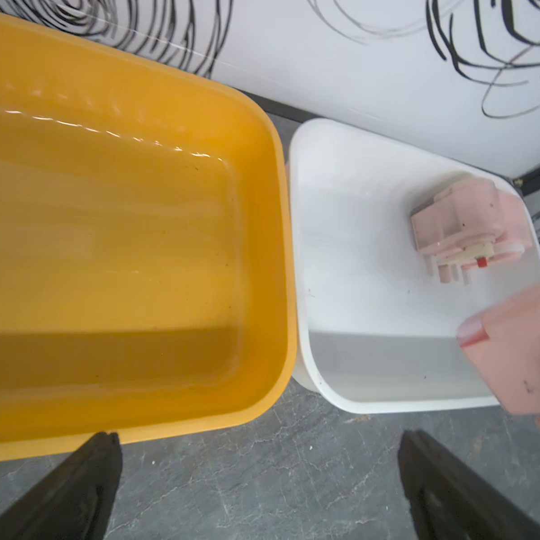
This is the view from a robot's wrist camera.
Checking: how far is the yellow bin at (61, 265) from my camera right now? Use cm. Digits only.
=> 23
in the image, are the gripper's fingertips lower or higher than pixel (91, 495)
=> Higher.
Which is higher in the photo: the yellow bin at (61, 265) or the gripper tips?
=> The yellow bin at (61, 265).
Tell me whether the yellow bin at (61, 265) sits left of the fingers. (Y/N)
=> Y.
